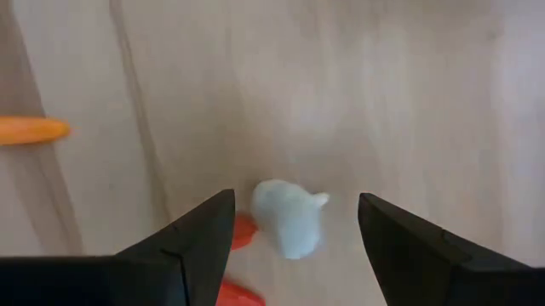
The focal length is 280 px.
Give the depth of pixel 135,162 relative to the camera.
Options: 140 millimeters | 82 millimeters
140 millimeters
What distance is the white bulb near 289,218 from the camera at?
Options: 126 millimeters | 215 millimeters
126 millimeters
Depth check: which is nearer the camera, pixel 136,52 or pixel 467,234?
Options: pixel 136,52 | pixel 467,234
pixel 136,52
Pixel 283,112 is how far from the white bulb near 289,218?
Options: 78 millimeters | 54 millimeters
54 millimeters
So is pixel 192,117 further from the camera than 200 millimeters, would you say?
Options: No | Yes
No
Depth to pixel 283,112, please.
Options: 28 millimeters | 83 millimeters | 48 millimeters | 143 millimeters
143 millimeters
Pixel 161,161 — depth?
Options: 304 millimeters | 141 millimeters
141 millimeters
